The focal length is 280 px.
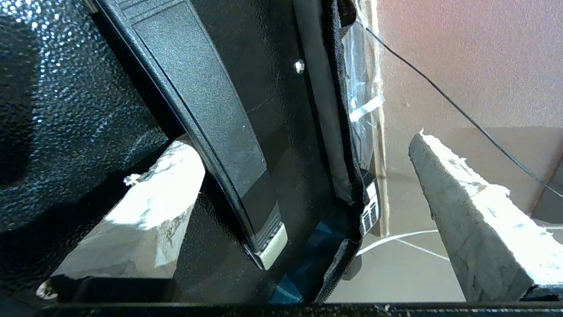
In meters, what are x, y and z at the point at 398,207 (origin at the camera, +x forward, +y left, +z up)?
(0.524, -0.214, -0.088)

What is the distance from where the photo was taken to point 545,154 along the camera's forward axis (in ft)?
1.359

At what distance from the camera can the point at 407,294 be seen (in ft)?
1.984

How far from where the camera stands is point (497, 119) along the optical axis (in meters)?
0.432

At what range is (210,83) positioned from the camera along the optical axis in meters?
0.107

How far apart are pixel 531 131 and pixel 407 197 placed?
0.663ft

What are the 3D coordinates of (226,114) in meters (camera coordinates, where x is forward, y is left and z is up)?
(0.115, 0.023, 0.018)

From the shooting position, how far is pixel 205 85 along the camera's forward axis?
0.346 feet

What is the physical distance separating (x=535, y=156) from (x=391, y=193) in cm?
21.7

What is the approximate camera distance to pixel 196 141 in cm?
10.7

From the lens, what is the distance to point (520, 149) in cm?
43.7

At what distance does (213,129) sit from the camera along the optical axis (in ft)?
0.363

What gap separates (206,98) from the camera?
0.106 m

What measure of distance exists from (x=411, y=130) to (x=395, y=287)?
0.357m

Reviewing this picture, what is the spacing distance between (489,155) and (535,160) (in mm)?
60

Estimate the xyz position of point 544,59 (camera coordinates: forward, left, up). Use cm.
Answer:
(34.9, -32.7, 12.5)
